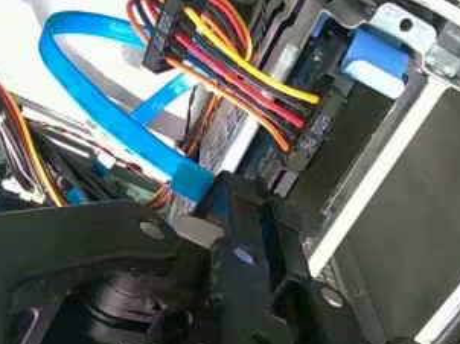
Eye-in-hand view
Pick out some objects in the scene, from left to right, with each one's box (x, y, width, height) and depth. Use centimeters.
1. black cable bundle: [30, 122, 98, 80]; 27.1 cm
2. green circuit board: [105, 174, 50, 30]; 28.5 cm

